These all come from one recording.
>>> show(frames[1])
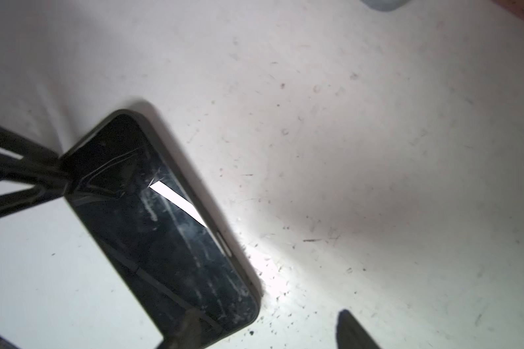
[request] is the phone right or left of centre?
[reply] Left.
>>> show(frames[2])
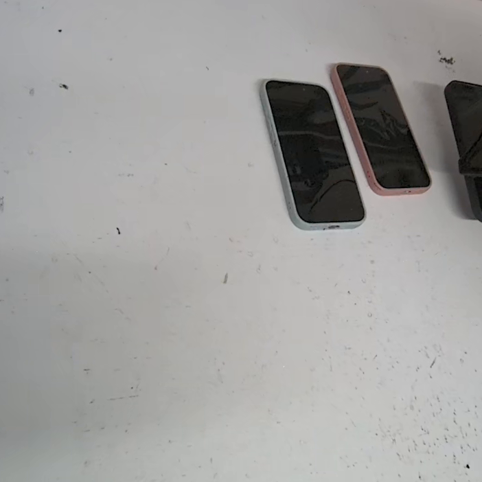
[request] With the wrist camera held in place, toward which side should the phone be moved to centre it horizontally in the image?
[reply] Left.
